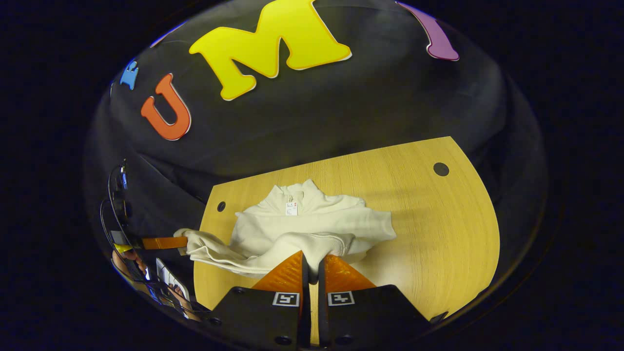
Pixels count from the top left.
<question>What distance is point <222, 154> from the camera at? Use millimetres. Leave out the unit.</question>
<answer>512</answer>
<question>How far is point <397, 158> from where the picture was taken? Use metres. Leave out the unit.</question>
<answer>0.465</answer>
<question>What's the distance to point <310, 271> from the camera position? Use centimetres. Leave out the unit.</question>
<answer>10.9</answer>
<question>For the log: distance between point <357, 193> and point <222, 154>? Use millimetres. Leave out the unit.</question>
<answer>503</answer>
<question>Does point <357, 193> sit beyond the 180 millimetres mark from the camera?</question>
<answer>Yes</answer>
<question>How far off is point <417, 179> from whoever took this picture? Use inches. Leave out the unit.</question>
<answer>15.6</answer>
